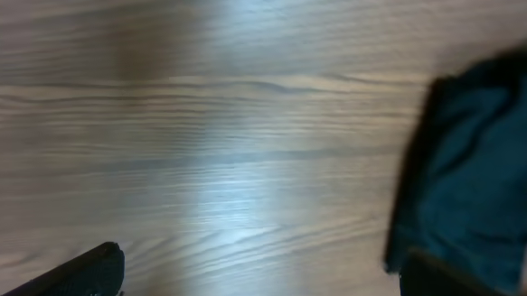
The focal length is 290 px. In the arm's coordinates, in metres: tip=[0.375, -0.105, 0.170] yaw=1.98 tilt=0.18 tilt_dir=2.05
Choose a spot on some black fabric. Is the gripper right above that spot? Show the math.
Black fabric: pixel (481, 148)
Going straight down, the gripper lands at: (227, 106)
Offset right in the picture: about 0.244 m
Offset up in the picture: about -0.044 m
Picture right, in the arm's axes = (cos(yaw), sin(yaw)) = (cos(1.98), sin(1.98)) = (-0.398, 0.917)
Picture up, in the arm's axes = (-sin(yaw), cos(yaw)) = (-0.917, -0.398)
Move = offset right * picture right + offset up * picture up = 0.244 * (-0.398, 0.917) + (-0.044) * (-0.917, -0.398) = (-0.057, 0.241) m
Goal = tip + move = (0.375, -0.105) + (-0.057, 0.241) = (0.318, 0.136) m
Length of the move = sqrt((-0.057)^2 + 0.241^2) = 0.248 m
Lined up (within 0.02 m)? 0.248 >= 0.02, so no
